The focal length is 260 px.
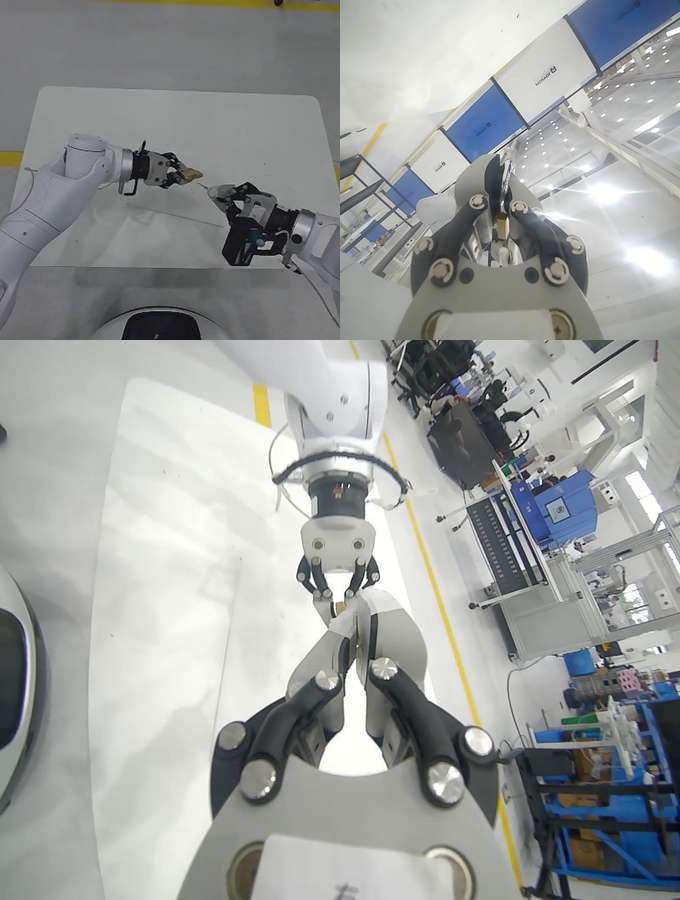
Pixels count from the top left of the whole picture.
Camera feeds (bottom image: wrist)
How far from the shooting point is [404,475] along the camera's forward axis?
2.78 m

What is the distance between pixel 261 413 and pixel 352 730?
6.190 feet

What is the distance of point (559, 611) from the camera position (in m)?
2.51

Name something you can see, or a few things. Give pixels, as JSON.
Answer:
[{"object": "thin silvery metal key", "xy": [358, 643]}]

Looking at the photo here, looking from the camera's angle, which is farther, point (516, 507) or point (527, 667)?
point (527, 667)

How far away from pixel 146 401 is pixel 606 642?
3401 millimetres

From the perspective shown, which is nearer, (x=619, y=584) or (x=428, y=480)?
(x=619, y=584)

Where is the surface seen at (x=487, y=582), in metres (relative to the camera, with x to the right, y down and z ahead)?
(1.916, -0.314, 3.265)

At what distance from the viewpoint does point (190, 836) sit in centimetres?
25.6

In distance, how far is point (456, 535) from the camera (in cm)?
316.0

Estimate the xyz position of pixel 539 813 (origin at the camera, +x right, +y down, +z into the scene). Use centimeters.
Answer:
(145.4, 151.8, 169.0)

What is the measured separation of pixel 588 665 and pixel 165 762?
6.28 m

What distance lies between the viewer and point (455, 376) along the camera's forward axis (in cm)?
375.4

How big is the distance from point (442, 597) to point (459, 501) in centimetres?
237.7

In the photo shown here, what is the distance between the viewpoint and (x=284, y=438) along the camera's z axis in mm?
568

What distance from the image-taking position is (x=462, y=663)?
210.8 centimetres

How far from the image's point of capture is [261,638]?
0.38m

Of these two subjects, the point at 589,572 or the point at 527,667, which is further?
the point at 527,667
